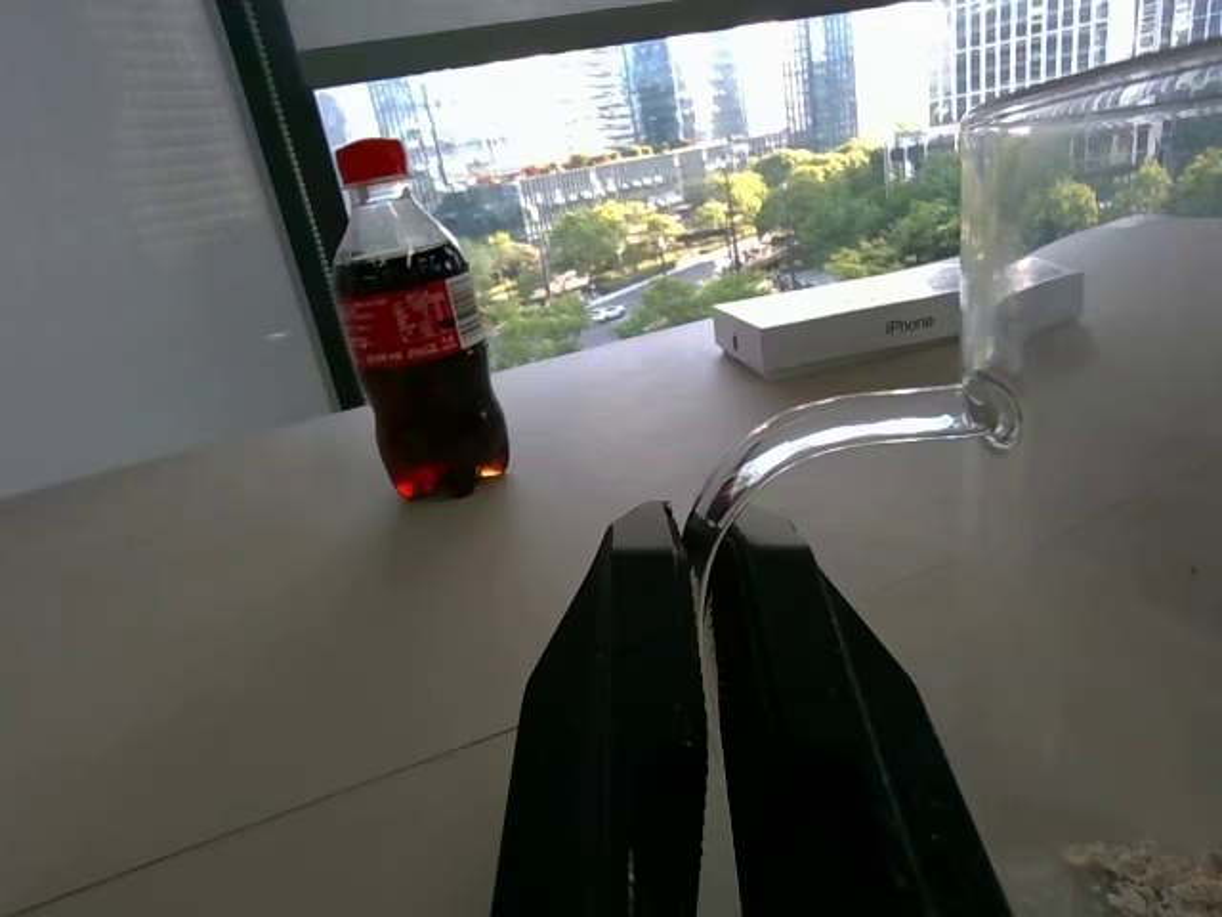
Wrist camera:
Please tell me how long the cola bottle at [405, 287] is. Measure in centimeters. 16 centimeters or so.
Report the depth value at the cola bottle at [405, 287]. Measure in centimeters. Close to 31 centimeters.
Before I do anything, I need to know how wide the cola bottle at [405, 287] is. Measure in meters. It's about 0.06 meters across.
